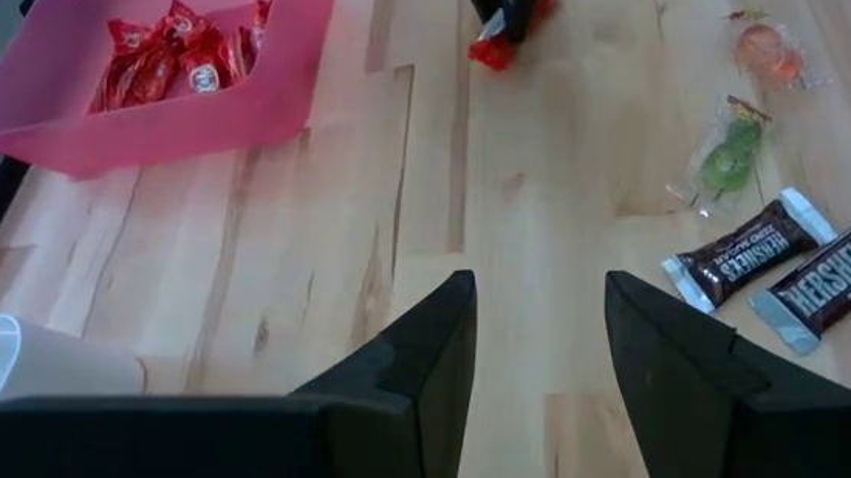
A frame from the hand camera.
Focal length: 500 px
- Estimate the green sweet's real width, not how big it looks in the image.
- roughly 2.2 cm
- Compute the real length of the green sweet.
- roughly 4.4 cm
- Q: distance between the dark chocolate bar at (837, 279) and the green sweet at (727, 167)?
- roughly 7.7 cm
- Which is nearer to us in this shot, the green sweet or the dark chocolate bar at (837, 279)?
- the dark chocolate bar
